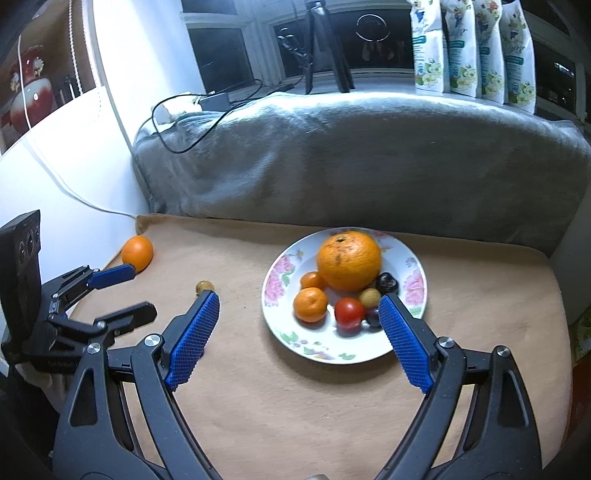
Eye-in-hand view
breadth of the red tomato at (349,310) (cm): 3.0
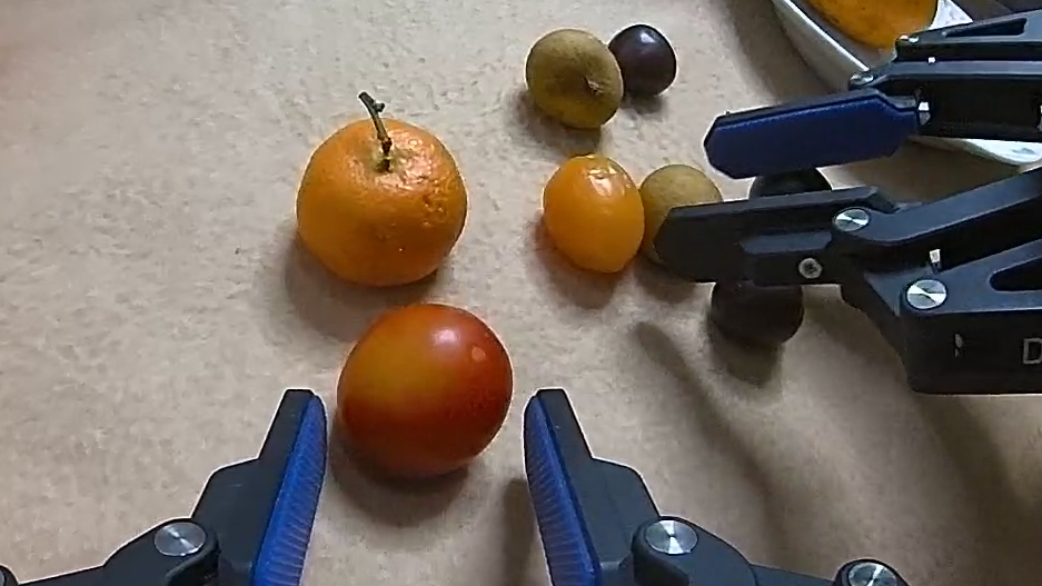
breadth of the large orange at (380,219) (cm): 3.5
